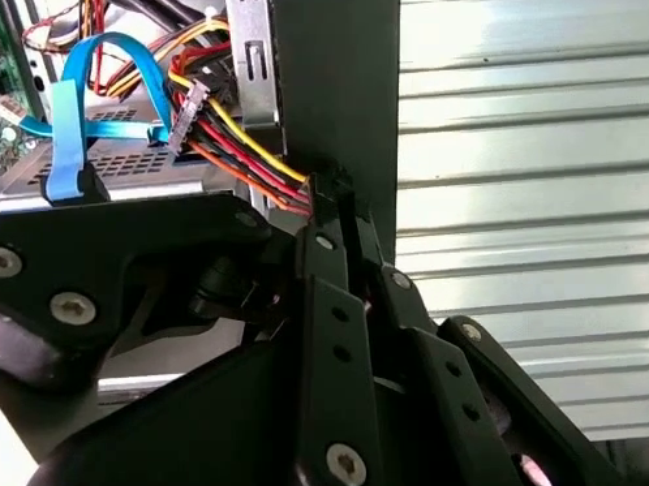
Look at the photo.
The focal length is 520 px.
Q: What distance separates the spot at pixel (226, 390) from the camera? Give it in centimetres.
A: Roughly 7.6 centimetres from the viewpoint.
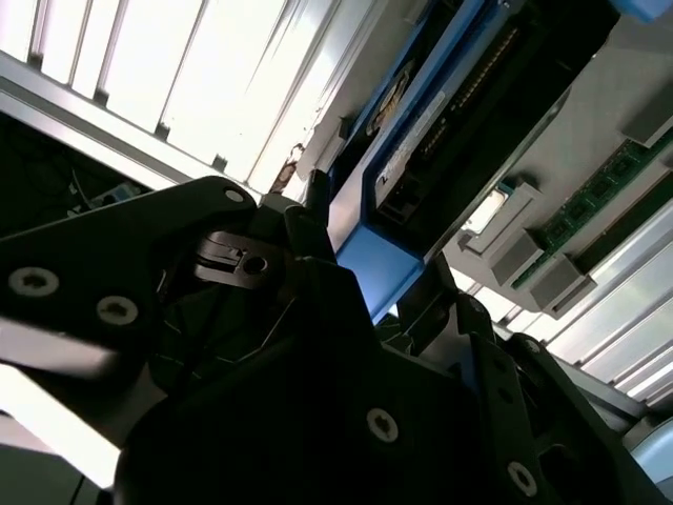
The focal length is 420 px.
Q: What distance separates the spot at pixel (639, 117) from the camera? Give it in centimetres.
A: Roughly 22.8 centimetres from the viewpoint.
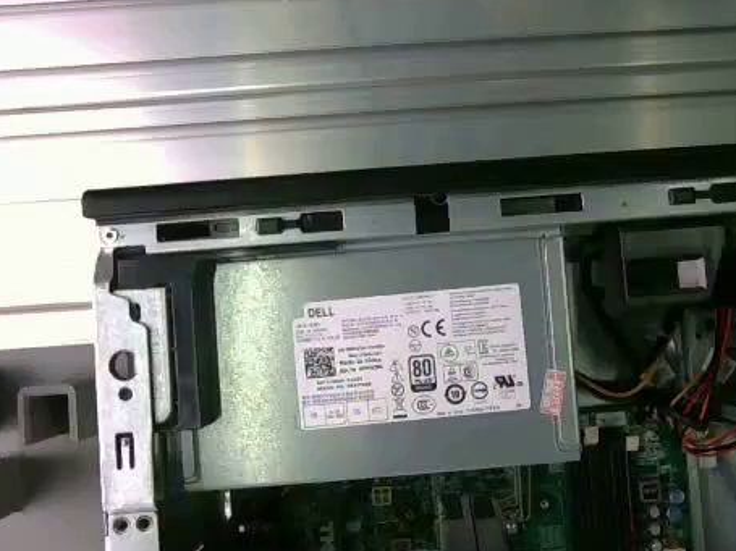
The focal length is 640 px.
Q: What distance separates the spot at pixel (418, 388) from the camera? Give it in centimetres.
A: Roughly 21.4 centimetres from the viewpoint.
